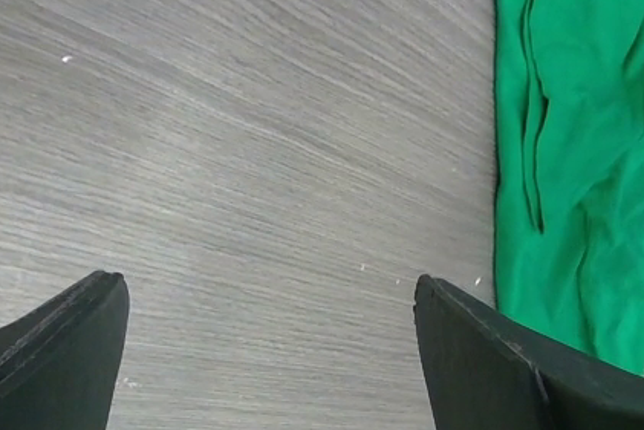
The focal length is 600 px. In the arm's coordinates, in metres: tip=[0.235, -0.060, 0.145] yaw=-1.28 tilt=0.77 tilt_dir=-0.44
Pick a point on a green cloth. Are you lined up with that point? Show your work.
Green cloth: at (609, 0)
Where the gripper would land if it went straight down: (104, 164)
Error right in the picture ≈ 0.322 m
Error up in the picture ≈ 0.067 m
Picture right, in the arm's axes = (cos(yaw), sin(yaw)) = (cos(-1.28), sin(-1.28)) = (0.287, -0.958)
Picture up, in the arm's axes = (-sin(yaw), cos(yaw)) = (0.958, 0.287)
Move = error right × picture right + error up × picture up = 0.322 × (0.287, -0.958) + 0.067 × (0.958, 0.287) = (0.157, -0.289) m
New position = tip + move = (0.235, -0.060) + (0.157, -0.289) = (0.392, -0.349) m
Length of the move = √(0.157² + (-0.289)²) = 0.329 m
Lined up (within 0.02 m)? 0.329 ≥ 0.02, so no
